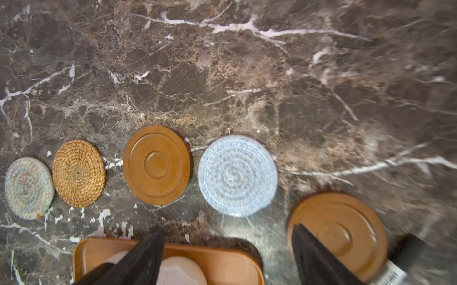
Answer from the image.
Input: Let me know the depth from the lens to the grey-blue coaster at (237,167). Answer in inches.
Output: About 8.5 in.
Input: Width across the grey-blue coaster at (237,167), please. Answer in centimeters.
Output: About 10.6 cm.
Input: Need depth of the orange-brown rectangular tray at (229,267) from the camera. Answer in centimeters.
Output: About 22.6 cm.
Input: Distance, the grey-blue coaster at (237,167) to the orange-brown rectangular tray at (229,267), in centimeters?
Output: About 13.4 cm.
